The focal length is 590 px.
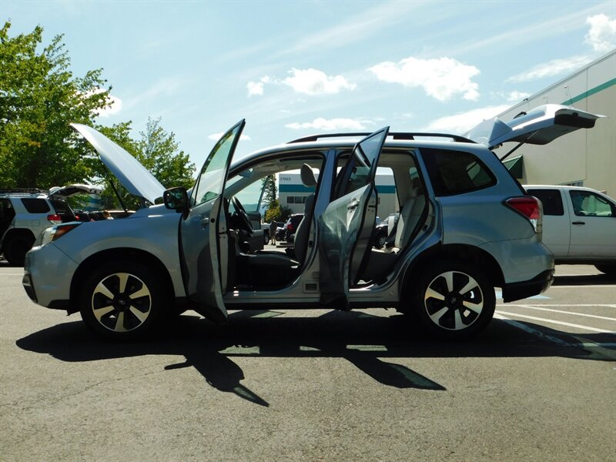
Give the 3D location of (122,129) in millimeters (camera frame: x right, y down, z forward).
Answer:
(-10897, -5958, 34812)

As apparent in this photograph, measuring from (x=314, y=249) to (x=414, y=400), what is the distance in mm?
1932

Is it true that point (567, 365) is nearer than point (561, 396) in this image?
No

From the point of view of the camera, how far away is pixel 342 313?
732cm

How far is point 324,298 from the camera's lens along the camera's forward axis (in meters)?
5.29

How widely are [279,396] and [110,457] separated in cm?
124

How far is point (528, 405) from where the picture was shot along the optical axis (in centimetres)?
368

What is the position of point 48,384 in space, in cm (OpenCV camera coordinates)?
(-178, 105, 406)

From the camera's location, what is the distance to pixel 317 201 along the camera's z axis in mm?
5477

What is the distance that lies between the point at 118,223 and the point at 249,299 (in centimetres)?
137

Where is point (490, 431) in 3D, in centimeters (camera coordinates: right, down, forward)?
(99, 109, 322)

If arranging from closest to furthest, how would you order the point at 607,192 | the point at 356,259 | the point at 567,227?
1. the point at 356,259
2. the point at 567,227
3. the point at 607,192

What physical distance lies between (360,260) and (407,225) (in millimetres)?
1246

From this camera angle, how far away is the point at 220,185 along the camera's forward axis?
16.3 feet

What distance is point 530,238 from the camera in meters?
5.49

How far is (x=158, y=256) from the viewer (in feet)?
17.3

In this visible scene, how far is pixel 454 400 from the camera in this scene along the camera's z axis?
3.76 metres

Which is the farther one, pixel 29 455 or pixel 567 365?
pixel 567 365

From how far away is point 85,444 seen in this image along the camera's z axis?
9.89 ft

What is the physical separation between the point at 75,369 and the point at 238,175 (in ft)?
7.98

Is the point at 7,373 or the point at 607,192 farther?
the point at 607,192

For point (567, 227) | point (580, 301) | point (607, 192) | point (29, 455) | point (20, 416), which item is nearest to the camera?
point (29, 455)

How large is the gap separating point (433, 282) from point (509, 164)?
30.5 metres
